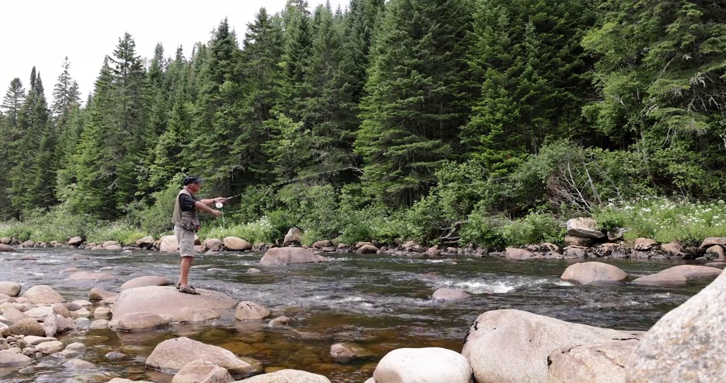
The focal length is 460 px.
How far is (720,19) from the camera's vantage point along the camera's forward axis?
56.4 feet

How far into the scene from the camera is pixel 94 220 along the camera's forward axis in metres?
37.8

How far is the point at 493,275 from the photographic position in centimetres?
1110

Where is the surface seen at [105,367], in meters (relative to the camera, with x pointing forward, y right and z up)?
(4.61, -2.61, -1.79)

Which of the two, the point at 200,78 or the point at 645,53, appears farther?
the point at 200,78

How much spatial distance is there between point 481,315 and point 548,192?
16018mm

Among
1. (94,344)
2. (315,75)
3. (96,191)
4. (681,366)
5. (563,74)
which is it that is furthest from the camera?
(96,191)

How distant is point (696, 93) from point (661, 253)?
723cm

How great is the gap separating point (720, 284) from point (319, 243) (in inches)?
777

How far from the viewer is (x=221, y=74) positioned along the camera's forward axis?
33.5 meters

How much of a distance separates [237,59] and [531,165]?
2314 cm

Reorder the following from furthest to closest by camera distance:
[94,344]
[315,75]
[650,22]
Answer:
1. [315,75]
2. [650,22]
3. [94,344]

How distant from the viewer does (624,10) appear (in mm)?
19344

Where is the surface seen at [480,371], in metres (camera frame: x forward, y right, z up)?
(3.99, 1.03, -1.58)

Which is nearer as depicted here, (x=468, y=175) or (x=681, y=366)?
(x=681, y=366)

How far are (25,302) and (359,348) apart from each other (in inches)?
240

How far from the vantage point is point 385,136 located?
2416 centimetres

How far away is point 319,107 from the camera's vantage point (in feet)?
98.5

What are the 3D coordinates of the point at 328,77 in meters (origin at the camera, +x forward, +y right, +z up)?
(30.48, -2.30, 7.60)

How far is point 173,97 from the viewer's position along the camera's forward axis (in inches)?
1815

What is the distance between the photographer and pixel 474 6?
96.7ft

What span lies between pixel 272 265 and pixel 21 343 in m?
9.19

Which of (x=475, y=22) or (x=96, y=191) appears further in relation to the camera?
(x=96, y=191)
